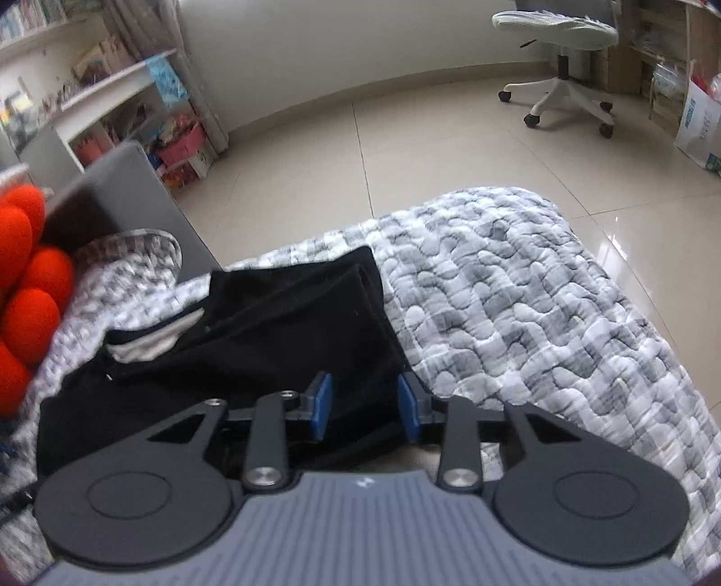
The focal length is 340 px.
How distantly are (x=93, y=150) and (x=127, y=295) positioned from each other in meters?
1.22

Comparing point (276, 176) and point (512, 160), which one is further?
point (276, 176)

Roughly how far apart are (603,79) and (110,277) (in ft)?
7.30

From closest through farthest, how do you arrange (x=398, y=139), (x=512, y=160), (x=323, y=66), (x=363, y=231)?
(x=363, y=231) → (x=512, y=160) → (x=398, y=139) → (x=323, y=66)

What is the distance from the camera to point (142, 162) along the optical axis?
0.50 meters

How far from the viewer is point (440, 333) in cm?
19.8

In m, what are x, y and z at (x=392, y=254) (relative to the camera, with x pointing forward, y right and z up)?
(0.249, 0.023, 0.033)

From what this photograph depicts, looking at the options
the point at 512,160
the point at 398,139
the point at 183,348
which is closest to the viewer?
the point at 183,348

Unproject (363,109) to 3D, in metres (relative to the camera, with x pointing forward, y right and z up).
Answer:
(1.550, 0.007, 0.986)

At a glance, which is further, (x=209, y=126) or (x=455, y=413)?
(x=209, y=126)

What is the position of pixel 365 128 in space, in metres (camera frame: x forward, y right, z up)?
(1.375, 0.016, 0.766)

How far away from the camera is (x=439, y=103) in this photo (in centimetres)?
140.5

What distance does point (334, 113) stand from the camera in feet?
5.26

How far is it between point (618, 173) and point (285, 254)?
1.12m

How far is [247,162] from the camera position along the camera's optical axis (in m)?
1.50

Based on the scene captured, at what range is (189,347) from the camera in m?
0.23

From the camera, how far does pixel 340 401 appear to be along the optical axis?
15.6 centimetres

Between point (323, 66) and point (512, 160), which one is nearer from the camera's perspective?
point (512, 160)

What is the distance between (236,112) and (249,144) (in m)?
0.23

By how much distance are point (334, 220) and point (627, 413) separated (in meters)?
0.94

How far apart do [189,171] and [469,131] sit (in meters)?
1.39

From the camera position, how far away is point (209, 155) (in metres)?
1.61

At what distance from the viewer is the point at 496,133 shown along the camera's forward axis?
111.0cm
